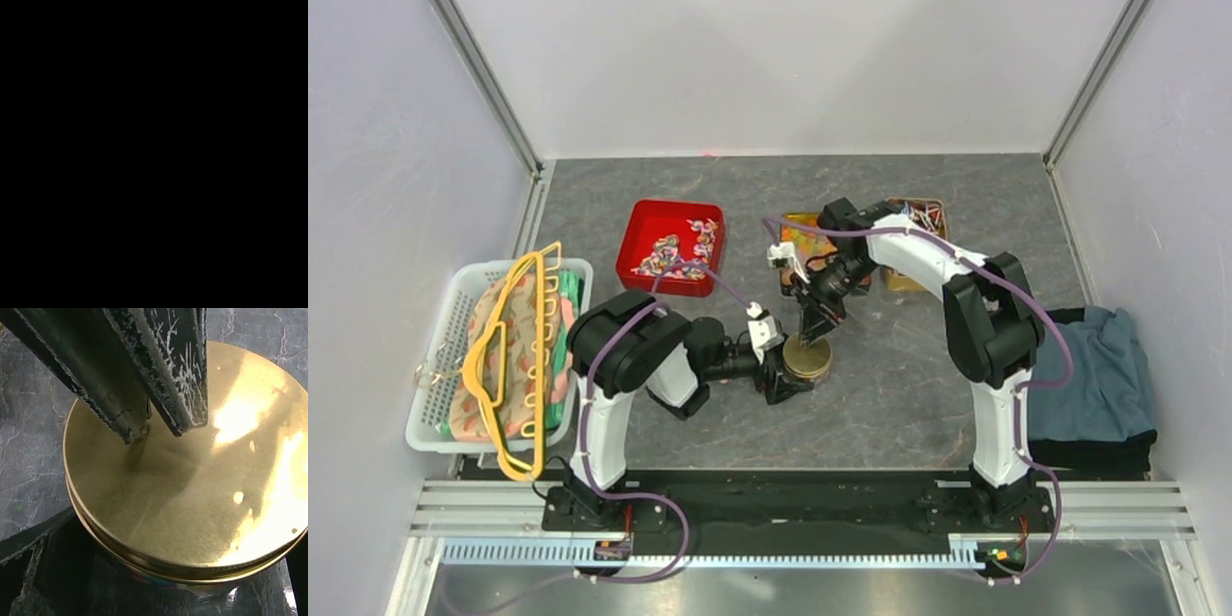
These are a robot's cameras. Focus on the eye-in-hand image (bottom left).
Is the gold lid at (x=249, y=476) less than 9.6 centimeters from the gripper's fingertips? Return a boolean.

True

